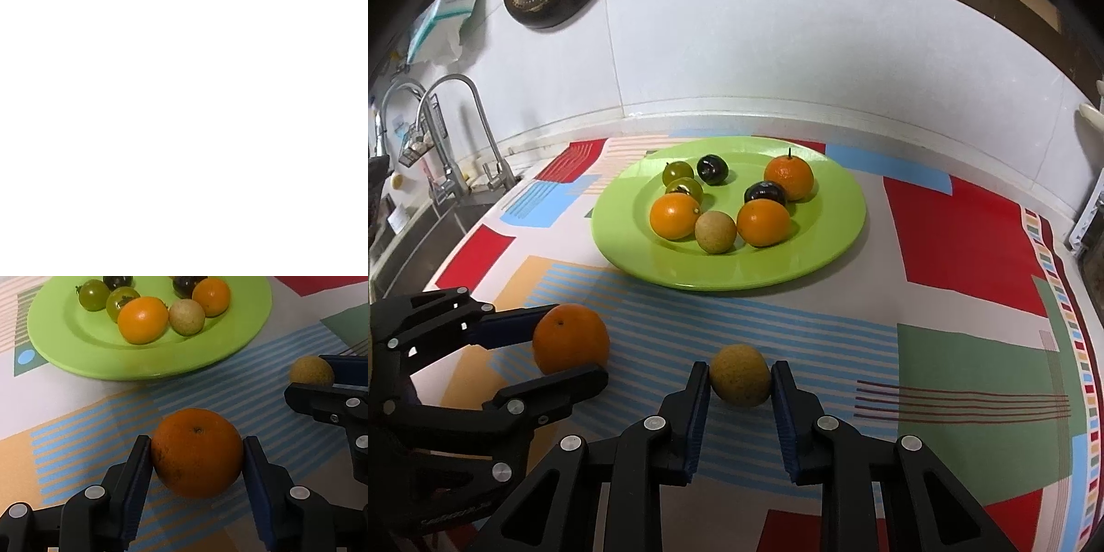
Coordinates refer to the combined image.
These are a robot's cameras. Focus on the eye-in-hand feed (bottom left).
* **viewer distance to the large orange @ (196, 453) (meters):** 0.10
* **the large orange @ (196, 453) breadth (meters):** 0.04
